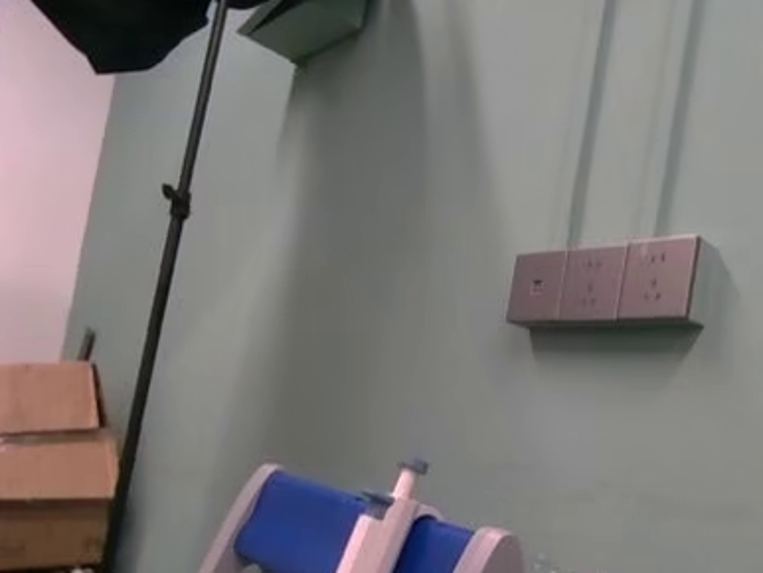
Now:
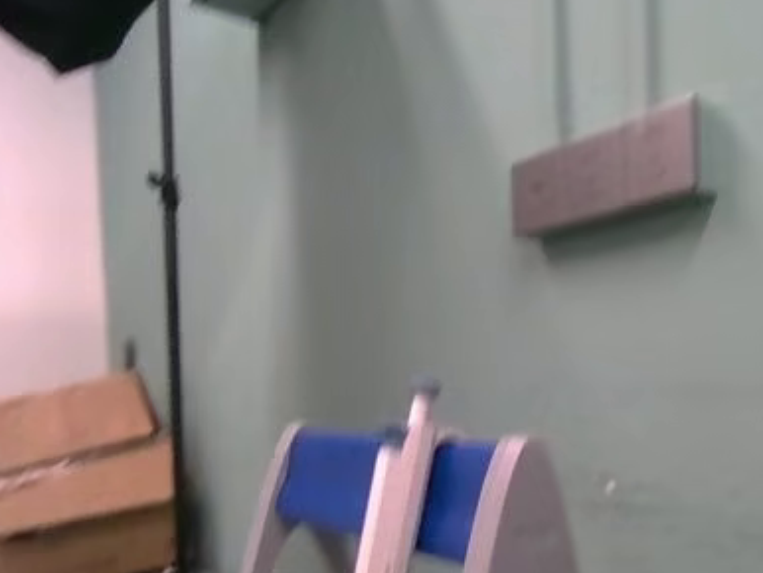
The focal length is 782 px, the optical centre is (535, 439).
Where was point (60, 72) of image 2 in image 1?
[96, 72]
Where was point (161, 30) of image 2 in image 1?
[207, 62]
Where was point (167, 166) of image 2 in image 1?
[183, 182]
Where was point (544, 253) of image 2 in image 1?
[532, 344]
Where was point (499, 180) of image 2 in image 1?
[502, 267]
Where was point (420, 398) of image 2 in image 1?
[407, 474]
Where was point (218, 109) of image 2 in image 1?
[238, 133]
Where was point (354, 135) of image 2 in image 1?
[369, 190]
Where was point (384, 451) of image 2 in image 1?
[365, 518]
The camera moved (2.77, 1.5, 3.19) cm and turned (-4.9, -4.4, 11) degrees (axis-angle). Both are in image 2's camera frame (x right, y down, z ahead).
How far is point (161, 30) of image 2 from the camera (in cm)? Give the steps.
In image 1: (207, 62)
Lens distortion: small
With the camera's turn undone = (207, 62) rotated by (4.9, 4.4, -11) degrees = (191, 56)
Parallax in x = 191 - 161 = 30 px
Pixels from centre = 191 - 535 = -344 px
Depth = (focal length * move right - pixels from centre * move ahead) / parallax = (782 * 2.77 - (-344) * 3.19) / 30 = (2166.14 - (-1097.36)) / 30 = 3263.5 / 30 = 108.8 cm
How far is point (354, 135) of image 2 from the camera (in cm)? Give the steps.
In image 1: (369, 190)
Lens distortion: small
With the camera's turn undone = (369, 190) rotated by (4.9, 4.4, -11) degrees = (375, 151)
Parallax in x = 375 - 354 = 21 px
Pixels from centre = 375 - 535 = -160 px
Depth = (focal length * move right - pixels from centre * move ahead) / parallax = (782 * 2.77 - (-160) * 3.19) / 21 = (2166.14 - (-510.4)) / 21 = 2676.54 / 21 = 127.5 cm
